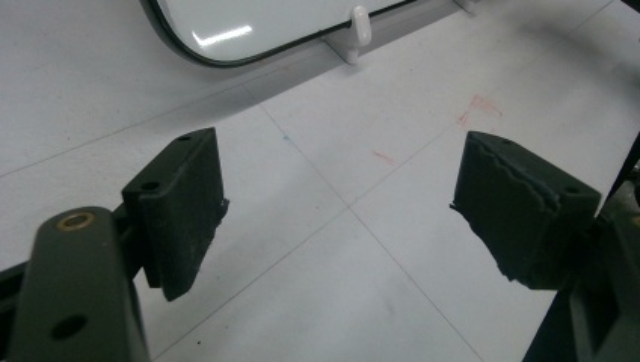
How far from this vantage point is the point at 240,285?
0.14 metres

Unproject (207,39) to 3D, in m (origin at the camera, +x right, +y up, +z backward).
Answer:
(-0.050, 0.063, -0.146)

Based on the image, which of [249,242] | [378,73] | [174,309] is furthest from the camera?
[378,73]

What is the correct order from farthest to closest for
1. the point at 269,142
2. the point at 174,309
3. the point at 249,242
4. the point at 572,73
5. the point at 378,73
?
1. the point at 572,73
2. the point at 378,73
3. the point at 269,142
4. the point at 249,242
5. the point at 174,309

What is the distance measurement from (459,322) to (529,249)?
0.312 feet

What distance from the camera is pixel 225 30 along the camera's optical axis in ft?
0.49

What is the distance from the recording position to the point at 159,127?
160 mm

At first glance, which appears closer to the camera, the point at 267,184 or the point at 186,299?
the point at 186,299

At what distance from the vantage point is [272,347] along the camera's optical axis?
0.416ft

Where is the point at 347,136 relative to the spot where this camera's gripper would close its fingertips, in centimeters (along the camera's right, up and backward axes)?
(1.2, 2.2, -8.5)

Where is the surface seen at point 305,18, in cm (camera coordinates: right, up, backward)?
(-0.8, 8.9, -17.8)

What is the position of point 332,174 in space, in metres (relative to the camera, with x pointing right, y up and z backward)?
(0.007, 0.004, -0.176)

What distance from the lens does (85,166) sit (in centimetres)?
14.0

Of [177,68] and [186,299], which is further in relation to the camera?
[177,68]

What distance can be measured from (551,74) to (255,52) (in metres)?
0.29

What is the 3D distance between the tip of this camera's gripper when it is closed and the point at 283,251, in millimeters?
58

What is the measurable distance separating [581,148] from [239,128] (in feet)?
0.87

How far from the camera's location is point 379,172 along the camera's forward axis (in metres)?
0.19

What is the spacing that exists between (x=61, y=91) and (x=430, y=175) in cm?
19.8

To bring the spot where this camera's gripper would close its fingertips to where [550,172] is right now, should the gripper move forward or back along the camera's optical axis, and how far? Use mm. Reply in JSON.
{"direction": "back", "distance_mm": 28}

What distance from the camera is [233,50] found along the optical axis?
0.15m

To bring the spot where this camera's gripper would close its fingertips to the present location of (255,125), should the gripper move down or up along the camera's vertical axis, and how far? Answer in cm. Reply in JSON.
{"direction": "up", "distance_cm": 2.5}

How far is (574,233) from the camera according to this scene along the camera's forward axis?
7.3cm

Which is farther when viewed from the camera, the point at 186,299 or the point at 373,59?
the point at 373,59

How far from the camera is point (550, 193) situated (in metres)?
0.07

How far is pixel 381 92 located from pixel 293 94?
6.2 centimetres

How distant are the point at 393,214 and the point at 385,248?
0.02 metres
